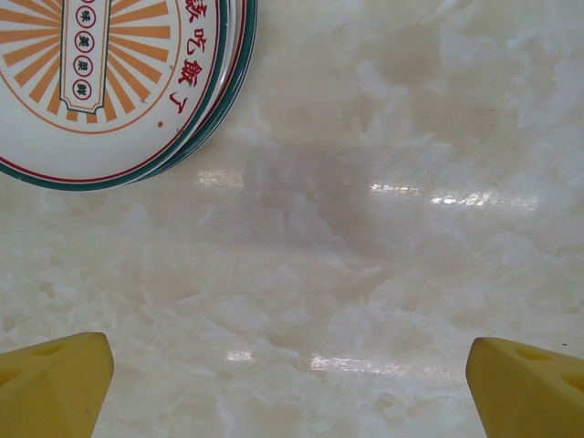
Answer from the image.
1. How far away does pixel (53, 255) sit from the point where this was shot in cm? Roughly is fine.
26 centimetres
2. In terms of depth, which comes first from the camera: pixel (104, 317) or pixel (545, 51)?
Pixel (545, 51)
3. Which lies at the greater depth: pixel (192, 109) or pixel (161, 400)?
Pixel (161, 400)
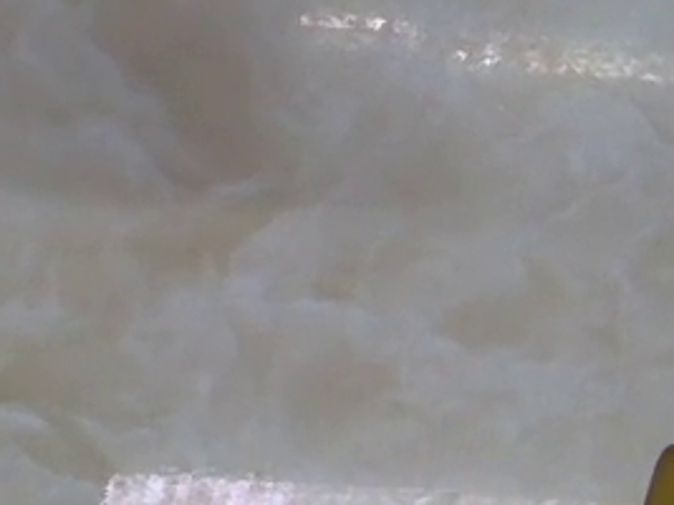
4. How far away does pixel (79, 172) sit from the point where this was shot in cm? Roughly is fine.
25 centimetres
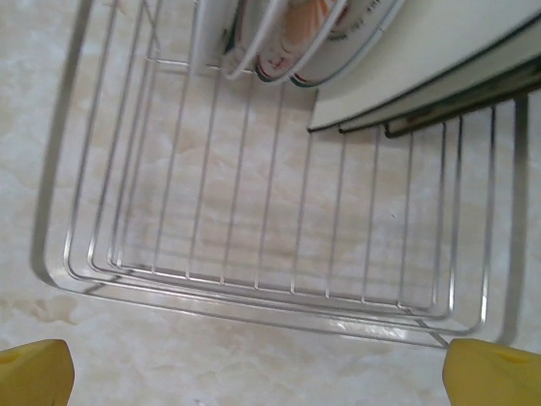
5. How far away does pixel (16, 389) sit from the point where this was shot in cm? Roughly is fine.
7 centimetres
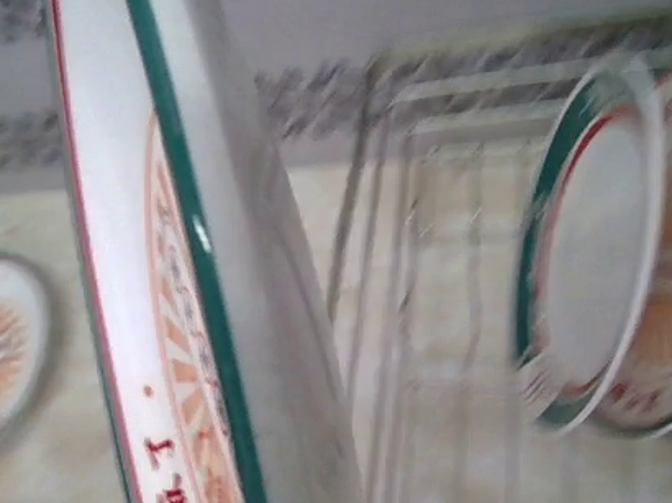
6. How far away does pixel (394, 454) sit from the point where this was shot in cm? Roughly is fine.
40 centimetres
